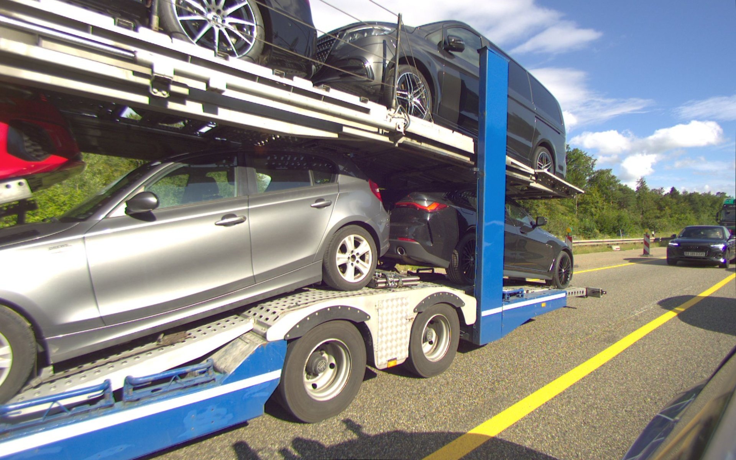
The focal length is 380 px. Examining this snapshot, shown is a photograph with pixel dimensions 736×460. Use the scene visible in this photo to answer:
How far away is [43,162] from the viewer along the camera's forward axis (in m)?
2.21

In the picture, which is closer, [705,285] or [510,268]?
[510,268]

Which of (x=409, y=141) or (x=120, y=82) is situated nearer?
(x=120, y=82)

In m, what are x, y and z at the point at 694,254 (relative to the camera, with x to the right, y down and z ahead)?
(12.97, 1.09, 14.88)

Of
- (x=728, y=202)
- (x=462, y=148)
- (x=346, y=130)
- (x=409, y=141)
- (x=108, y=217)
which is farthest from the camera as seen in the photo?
(x=728, y=202)

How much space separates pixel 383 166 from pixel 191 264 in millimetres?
4098

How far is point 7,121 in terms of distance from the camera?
6.85 ft

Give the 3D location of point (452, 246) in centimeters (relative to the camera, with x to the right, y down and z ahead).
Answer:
(107, 24, 454)

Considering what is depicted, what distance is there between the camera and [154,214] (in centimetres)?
260

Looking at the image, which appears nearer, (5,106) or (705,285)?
(5,106)

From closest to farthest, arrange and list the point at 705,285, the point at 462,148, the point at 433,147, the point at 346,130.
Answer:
the point at 346,130 < the point at 433,147 < the point at 462,148 < the point at 705,285

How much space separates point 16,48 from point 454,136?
141 inches

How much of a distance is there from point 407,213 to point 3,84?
142 inches

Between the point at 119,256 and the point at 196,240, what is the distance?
47 cm

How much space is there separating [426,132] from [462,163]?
0.79m

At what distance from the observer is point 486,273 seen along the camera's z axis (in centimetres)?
440

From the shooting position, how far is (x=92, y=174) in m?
2.83

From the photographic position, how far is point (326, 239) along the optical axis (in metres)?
3.40

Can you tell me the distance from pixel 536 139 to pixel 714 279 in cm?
934

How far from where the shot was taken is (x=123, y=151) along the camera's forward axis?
3.98 metres

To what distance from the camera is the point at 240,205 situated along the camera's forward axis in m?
2.92

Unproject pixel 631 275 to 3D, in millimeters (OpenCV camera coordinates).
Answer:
(8313, 1489, 11800)

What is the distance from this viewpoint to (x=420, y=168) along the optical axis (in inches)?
237
